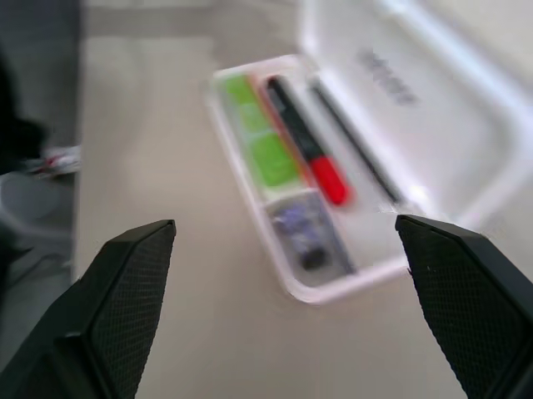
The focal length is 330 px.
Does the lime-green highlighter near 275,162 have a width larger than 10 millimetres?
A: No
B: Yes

B

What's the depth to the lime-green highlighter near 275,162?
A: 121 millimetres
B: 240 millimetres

B

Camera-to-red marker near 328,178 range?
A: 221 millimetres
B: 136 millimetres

A

